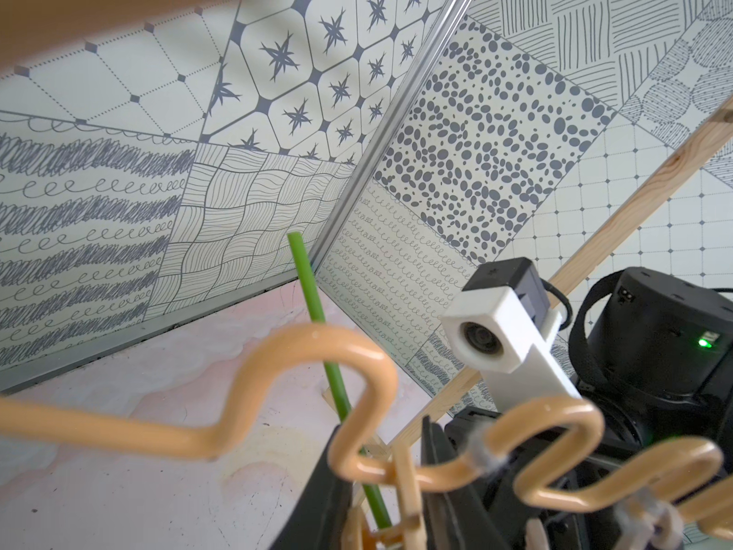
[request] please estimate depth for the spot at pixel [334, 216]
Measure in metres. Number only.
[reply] 0.747
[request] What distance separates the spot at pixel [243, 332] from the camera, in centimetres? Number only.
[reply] 53.6
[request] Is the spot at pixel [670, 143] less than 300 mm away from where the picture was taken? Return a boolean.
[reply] False
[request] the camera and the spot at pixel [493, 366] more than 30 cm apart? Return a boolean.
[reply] False
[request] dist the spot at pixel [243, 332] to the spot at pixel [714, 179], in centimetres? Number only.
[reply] 78.8
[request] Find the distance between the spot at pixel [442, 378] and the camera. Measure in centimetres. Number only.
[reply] 73.9
